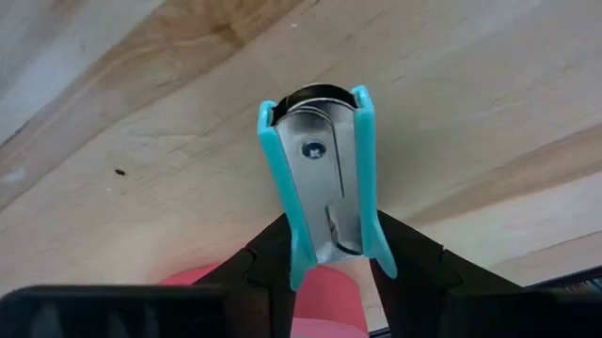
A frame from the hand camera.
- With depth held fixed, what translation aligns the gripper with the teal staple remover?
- Left 0.3 inches / up 1.6 inches
